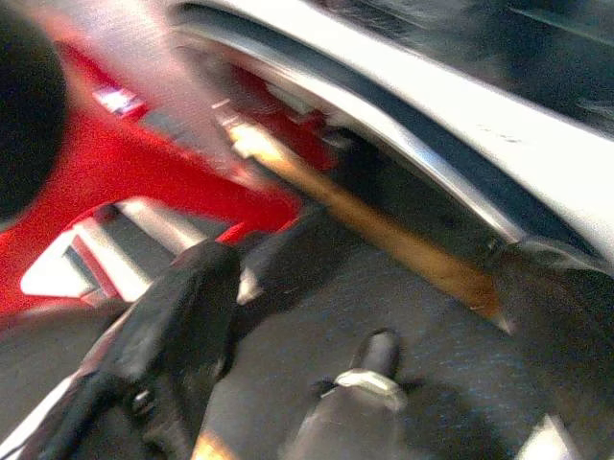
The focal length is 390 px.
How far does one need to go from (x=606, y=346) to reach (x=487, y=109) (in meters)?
0.112

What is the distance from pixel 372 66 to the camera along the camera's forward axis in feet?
0.573

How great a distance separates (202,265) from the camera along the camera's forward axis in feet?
0.263

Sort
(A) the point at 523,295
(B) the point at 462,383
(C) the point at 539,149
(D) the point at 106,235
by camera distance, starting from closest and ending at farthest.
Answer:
(A) the point at 523,295 < (C) the point at 539,149 < (B) the point at 462,383 < (D) the point at 106,235

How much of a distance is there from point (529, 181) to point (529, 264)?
0.086m

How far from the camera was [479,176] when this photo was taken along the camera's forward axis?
0.163 meters

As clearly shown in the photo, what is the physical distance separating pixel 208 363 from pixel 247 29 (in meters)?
0.196

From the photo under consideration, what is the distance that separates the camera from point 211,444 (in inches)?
27.79

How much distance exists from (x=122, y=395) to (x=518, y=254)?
8.7 centimetres

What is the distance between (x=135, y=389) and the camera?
59 mm

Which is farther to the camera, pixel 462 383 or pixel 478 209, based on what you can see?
pixel 462 383

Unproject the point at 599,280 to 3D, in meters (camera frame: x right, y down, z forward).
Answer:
(0.054, 0.010, 0.072)

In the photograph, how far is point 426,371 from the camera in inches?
25.29

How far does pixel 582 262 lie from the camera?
7.7 centimetres

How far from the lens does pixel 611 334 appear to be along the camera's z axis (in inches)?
2.48

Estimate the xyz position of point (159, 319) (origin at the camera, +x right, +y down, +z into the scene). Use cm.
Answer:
(-2.4, 1.5, 6.3)

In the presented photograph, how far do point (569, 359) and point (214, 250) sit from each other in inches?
2.97

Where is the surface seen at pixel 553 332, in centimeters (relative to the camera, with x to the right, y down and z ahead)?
(5.0, 2.1, 7.8)

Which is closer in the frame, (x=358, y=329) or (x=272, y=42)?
(x=272, y=42)

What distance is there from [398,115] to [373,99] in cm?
1.5

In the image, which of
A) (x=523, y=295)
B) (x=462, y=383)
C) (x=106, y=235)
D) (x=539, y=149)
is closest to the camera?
(x=523, y=295)

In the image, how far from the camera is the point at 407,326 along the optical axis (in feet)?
2.189

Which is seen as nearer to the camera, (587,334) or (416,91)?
(587,334)
